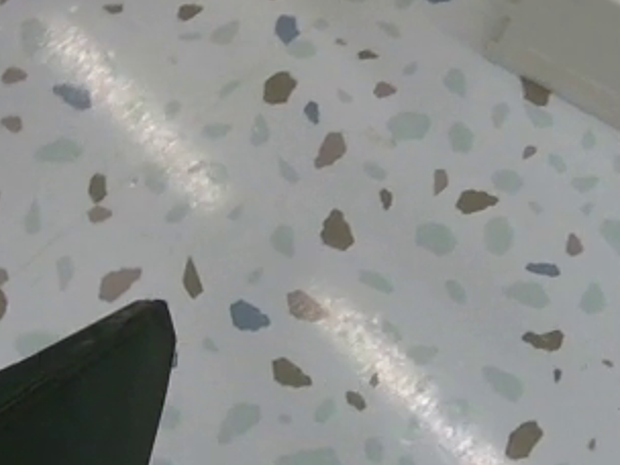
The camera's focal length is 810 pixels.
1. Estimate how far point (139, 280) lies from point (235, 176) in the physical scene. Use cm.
About 6.5 centimeters.
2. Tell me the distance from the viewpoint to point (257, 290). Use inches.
Approximately 14.6 inches.
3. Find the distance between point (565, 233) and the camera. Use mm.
That's 381 millimeters.
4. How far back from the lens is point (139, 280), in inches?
About 14.7 inches.
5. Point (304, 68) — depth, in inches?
Looks like 15.8 inches.
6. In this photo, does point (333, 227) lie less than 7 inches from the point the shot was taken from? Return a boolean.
False
